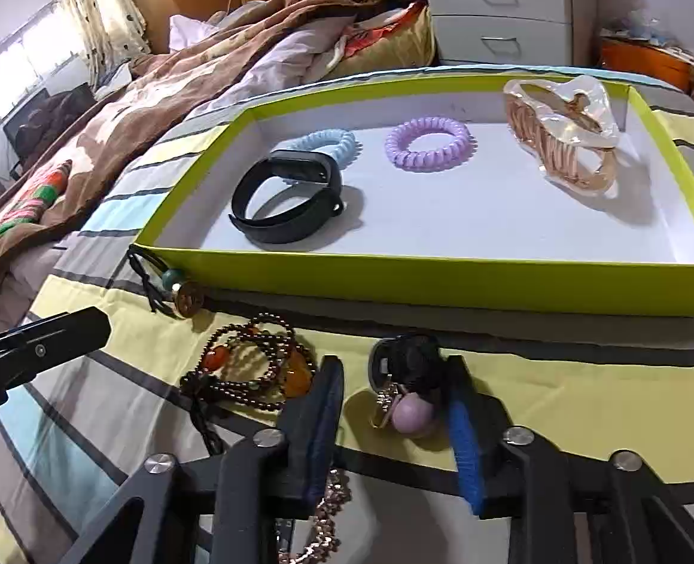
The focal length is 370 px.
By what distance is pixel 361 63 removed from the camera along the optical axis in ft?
2.525

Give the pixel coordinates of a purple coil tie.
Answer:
(428, 143)

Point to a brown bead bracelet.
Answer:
[255, 371]

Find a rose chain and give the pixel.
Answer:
[320,526]

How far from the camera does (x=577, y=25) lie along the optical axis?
0.591m

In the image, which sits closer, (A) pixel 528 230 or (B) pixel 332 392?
(B) pixel 332 392

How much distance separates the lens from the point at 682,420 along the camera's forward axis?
79 millimetres

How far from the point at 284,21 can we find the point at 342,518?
3.114 ft

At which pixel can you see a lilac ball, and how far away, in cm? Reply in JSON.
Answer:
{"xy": [413, 416], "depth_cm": 10.6}

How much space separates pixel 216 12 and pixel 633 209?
7.542 feet

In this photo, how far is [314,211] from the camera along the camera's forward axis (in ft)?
0.574

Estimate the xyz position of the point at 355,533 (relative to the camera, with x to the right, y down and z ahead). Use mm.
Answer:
(0, 81, 99)

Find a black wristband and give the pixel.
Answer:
(288, 200)

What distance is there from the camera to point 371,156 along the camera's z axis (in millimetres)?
215

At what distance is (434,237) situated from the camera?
0.530 feet

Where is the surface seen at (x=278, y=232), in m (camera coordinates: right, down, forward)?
(-0.034, -0.024, 0.179)

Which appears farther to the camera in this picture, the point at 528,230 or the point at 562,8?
the point at 562,8

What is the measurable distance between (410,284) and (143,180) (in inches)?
13.00

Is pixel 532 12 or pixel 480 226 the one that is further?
pixel 532 12

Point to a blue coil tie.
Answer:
(332, 143)

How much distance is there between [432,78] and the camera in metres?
0.204

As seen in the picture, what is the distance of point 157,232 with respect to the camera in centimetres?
19.8

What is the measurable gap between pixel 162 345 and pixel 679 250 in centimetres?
25.6
